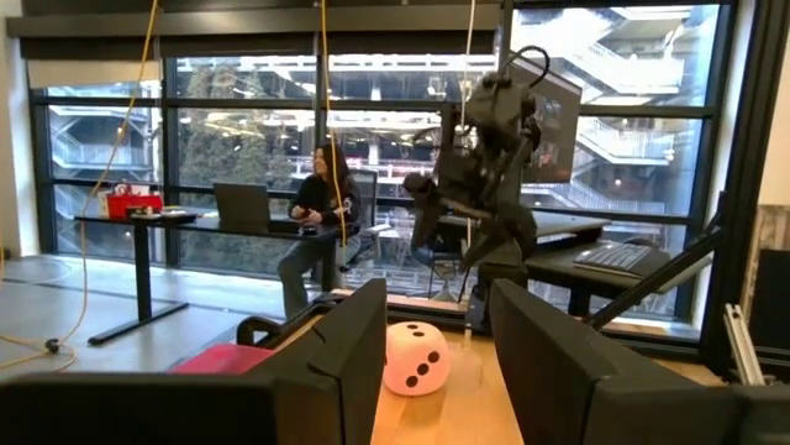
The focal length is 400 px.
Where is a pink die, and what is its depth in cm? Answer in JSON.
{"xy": [417, 352], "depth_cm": 52.1}
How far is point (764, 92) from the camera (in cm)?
57.9
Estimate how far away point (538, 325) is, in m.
0.077
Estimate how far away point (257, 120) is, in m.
2.916
